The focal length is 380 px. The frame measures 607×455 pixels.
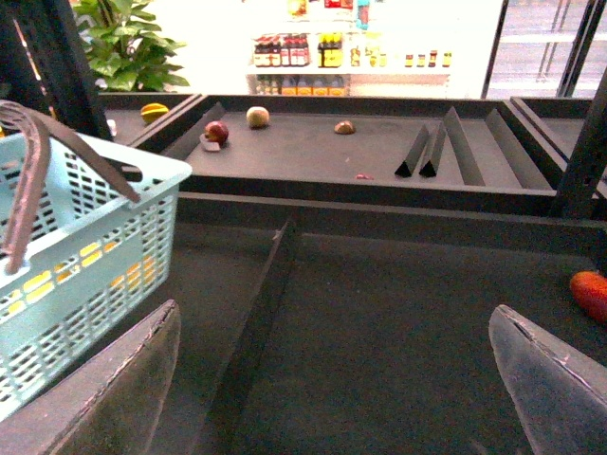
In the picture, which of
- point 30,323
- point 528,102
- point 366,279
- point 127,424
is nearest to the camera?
point 127,424

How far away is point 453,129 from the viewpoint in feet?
4.20

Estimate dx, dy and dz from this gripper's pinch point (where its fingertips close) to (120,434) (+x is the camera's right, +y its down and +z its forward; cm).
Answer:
(-4.4, 1.7, -2.7)

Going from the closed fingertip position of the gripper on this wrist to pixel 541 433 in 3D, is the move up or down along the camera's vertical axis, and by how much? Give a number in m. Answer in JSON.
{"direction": "down", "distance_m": 0.022}

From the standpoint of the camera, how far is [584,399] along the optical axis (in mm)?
70

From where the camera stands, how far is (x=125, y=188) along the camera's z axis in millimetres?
382

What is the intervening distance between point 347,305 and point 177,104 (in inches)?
51.59

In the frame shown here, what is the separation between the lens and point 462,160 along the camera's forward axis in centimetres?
109.2

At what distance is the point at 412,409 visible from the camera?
19.54 inches

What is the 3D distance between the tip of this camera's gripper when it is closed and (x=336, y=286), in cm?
59.9

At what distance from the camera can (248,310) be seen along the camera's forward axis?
55.6 cm

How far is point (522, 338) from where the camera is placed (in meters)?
0.09

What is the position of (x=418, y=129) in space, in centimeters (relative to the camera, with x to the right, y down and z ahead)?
(41.4, -37.0, 135.6)

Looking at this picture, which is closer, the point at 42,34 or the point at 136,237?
the point at 136,237

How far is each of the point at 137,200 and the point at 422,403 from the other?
0.44 metres

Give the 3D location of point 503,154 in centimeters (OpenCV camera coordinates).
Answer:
(60.6, -23.8, 114.1)

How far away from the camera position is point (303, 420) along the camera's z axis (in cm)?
48.7

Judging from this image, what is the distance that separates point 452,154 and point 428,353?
0.78 meters

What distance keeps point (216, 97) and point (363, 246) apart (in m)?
1.09

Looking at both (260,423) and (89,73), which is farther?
(89,73)

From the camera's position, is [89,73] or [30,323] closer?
[30,323]

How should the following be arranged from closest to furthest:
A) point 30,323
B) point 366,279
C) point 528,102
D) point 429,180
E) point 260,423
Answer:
point 30,323
point 260,423
point 366,279
point 429,180
point 528,102

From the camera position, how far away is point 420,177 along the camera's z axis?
40.86 inches

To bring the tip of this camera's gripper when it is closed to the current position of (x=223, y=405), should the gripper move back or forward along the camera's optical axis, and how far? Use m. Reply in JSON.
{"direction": "forward", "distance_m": 0.361}

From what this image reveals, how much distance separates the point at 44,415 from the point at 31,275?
320 mm

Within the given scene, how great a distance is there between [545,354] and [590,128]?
0.77m

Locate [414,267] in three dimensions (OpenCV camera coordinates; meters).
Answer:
(0.215, 0.069, 0.730)
